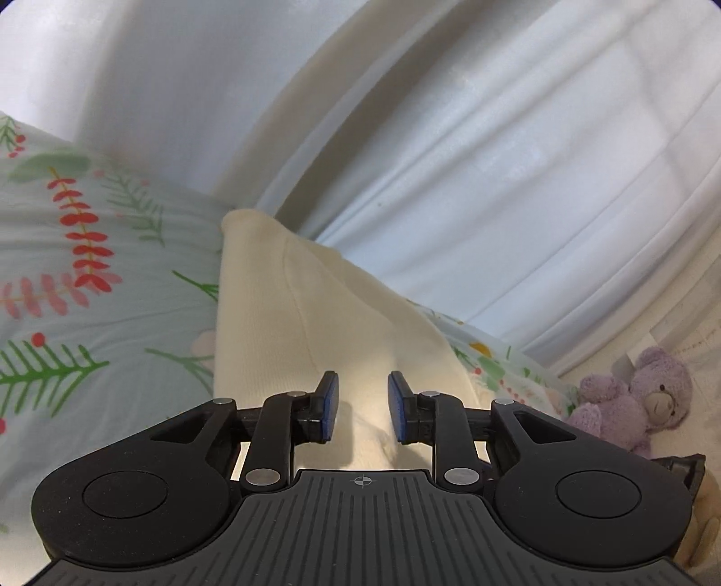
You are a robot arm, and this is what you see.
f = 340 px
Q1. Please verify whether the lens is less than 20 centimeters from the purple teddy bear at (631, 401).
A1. No.

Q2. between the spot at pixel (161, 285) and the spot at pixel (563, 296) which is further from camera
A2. spot at pixel (563, 296)

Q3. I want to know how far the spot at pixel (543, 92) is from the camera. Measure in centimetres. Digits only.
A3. 30.5

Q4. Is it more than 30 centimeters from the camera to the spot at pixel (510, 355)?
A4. Yes.

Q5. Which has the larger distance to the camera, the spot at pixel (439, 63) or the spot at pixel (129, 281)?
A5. spot at pixel (439, 63)

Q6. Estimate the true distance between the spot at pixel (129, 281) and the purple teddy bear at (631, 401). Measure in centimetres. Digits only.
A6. 86.2

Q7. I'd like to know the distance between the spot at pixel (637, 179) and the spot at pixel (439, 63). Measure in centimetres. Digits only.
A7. 41.4

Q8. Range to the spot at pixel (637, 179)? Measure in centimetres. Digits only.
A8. 40.8

